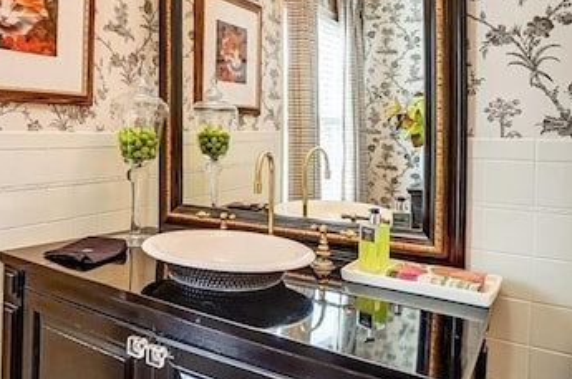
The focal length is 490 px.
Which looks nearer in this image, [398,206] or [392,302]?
[392,302]

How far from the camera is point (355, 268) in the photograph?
1.31 meters

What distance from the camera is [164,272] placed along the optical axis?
1.31 meters

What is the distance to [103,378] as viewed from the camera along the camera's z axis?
1.19 meters

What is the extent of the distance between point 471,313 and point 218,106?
104 cm

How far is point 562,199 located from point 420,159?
322mm

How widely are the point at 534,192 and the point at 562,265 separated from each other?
176mm

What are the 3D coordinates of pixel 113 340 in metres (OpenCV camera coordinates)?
(-0.42, 0.36, 1.16)

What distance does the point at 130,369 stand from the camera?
3.72 feet

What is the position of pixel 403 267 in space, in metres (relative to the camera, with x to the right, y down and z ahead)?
(0.29, 0.19, 1.34)

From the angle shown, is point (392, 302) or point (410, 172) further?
point (410, 172)

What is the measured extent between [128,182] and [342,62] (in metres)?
0.91

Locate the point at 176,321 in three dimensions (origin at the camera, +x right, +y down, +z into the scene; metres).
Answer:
(-0.24, 0.28, 1.05)

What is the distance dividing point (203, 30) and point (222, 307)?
3.56 ft

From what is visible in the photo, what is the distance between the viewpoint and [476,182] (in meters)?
1.35

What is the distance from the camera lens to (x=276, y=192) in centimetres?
165

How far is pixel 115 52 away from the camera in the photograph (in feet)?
5.67

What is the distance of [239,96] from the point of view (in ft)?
5.64

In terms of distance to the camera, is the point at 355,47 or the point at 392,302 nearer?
the point at 392,302

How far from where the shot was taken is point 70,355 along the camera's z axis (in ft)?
4.12

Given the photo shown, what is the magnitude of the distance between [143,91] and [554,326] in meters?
1.41
